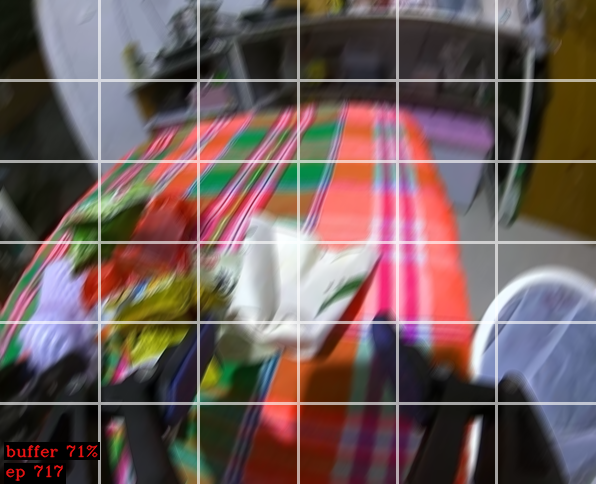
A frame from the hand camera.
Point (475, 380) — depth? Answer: approx. 6.5 centimetres
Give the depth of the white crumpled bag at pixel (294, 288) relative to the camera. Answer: approx. 14.1 centimetres
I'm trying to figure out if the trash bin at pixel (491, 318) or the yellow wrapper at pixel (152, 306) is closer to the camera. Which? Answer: the yellow wrapper
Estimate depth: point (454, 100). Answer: approx. 79.1 centimetres
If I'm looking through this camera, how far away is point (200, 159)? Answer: approx. 35.3 centimetres
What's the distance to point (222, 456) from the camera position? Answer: approx. 9.8 centimetres
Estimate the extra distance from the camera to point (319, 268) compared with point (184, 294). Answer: approx. 4.1 centimetres
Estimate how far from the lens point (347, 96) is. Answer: approx. 105.2 centimetres
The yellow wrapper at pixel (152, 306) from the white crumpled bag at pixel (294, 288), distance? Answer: approx. 7.8 centimetres
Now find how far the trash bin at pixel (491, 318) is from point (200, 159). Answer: approx. 39.7 centimetres
